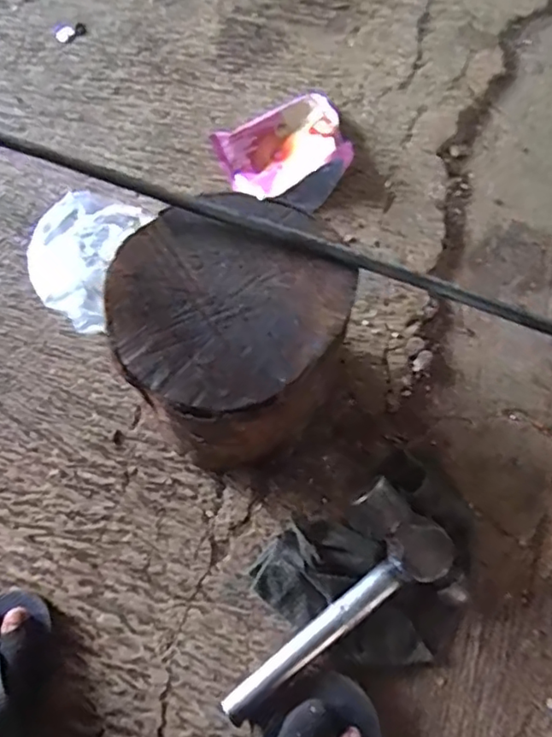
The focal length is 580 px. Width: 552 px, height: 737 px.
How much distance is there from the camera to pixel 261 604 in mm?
558

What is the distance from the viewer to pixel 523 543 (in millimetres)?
564

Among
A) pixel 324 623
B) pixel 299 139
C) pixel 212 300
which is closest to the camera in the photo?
pixel 212 300

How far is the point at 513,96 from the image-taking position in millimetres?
750

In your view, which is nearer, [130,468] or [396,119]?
[130,468]

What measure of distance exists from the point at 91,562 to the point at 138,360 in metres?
0.264

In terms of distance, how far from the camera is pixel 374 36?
790 mm

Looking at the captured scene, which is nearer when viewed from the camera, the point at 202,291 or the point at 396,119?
the point at 202,291

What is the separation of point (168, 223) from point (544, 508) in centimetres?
45.2

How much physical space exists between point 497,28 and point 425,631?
76.7 cm

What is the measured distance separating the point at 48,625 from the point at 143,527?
0.124m

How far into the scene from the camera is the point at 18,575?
58.7 centimetres

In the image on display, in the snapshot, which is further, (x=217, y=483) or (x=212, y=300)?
(x=217, y=483)

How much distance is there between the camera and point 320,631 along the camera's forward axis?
51.9cm

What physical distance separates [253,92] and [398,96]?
19.0cm

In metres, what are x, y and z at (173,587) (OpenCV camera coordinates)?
(-0.102, 0.216, 0.570)

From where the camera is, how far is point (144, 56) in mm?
809

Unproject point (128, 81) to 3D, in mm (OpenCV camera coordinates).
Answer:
(-200, -389, 797)

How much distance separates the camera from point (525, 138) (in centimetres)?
73.1

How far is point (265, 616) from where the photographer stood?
0.555 m

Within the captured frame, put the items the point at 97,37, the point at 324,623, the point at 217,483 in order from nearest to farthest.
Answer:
1. the point at 324,623
2. the point at 217,483
3. the point at 97,37

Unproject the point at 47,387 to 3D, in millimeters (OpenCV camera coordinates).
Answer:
(-258, 22, 658)

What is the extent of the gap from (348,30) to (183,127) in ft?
0.873
